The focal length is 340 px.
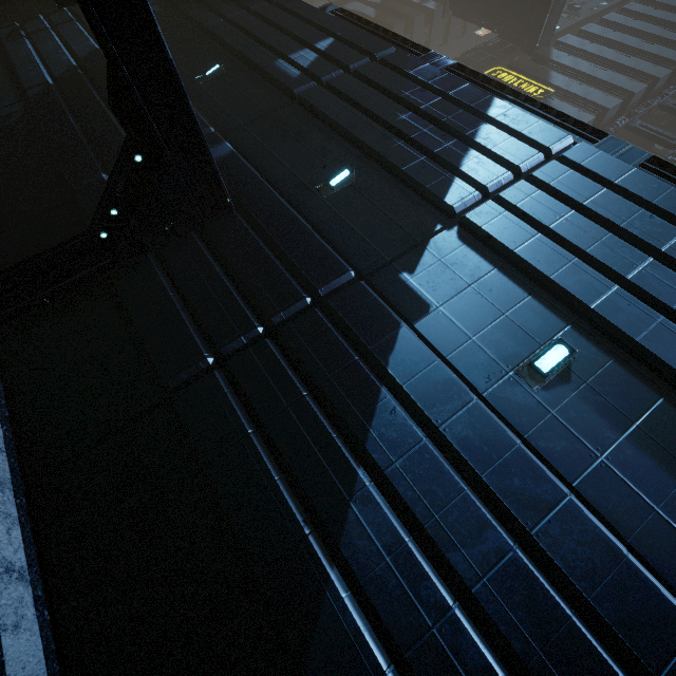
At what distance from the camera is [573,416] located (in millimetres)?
4723

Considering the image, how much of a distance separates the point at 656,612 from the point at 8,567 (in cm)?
718

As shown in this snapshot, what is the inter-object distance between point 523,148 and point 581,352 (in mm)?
4792

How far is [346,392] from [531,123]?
763cm

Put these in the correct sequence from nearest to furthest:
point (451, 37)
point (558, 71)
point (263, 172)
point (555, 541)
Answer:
point (555, 541) < point (263, 172) < point (558, 71) < point (451, 37)

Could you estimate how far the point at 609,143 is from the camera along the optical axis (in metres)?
7.82

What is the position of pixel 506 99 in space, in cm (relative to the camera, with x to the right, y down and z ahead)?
(455, -644, 913)

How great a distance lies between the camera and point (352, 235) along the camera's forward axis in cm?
669

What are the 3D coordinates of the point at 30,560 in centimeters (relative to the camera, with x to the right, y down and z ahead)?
(-387, 279, 425)

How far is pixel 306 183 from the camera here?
24.8ft

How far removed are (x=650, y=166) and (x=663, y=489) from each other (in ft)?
23.1

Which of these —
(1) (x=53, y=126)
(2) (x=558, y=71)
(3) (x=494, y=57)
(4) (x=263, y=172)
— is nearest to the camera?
(4) (x=263, y=172)

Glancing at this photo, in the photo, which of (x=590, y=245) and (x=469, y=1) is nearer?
(x=590, y=245)

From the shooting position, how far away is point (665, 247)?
226 inches

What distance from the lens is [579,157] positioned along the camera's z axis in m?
7.00

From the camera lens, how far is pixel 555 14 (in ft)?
89.9

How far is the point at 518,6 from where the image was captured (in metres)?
29.1

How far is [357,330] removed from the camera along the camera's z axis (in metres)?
5.39

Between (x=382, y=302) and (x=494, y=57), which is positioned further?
(x=494, y=57)

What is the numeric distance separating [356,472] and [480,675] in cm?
224

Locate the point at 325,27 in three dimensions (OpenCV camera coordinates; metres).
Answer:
(-0.39, -9.97, 10.88)

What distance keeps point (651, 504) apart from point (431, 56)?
12.4 m

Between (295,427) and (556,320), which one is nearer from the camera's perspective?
(295,427)
